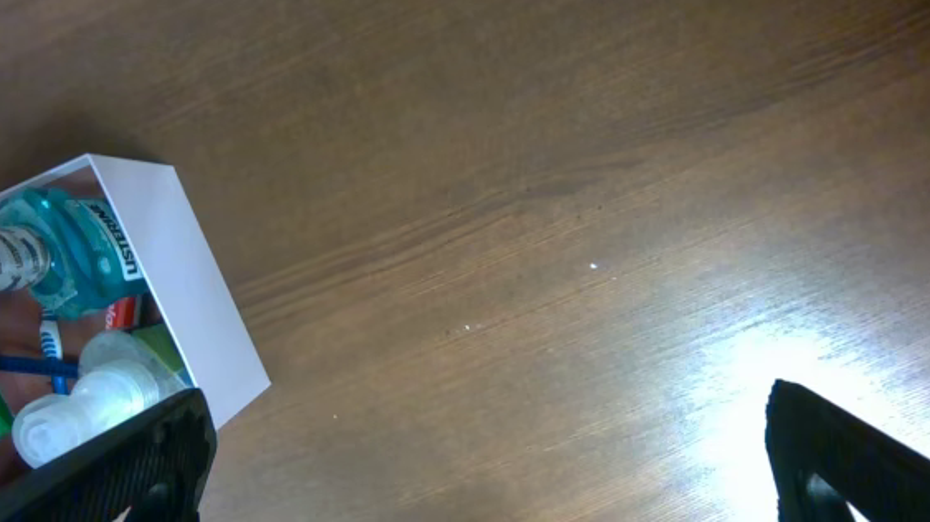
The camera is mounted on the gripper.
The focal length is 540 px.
Along the approach axis only, how far from the fingertips to the bottle at pixel x=53, y=250? 180 millimeters or so.
To get my fingers lined up with the bottle at pixel x=53, y=250, which way and how far do I move sideways? I'd say 224 millimeters left.
